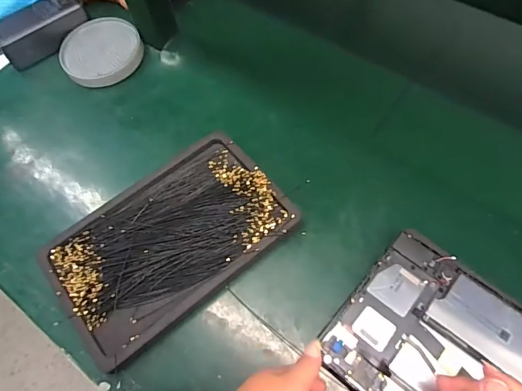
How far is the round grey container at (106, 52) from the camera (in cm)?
56.3
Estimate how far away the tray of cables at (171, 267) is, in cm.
42.9
